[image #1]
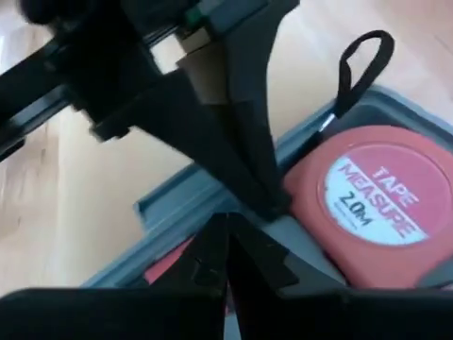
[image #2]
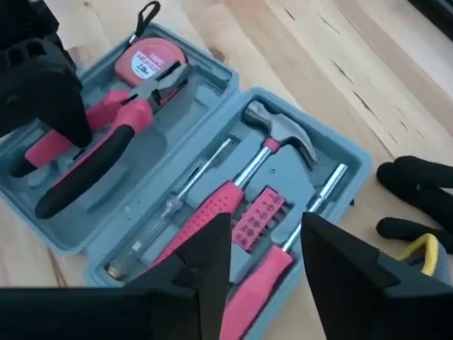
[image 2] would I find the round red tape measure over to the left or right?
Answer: left
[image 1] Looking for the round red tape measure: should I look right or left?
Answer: right
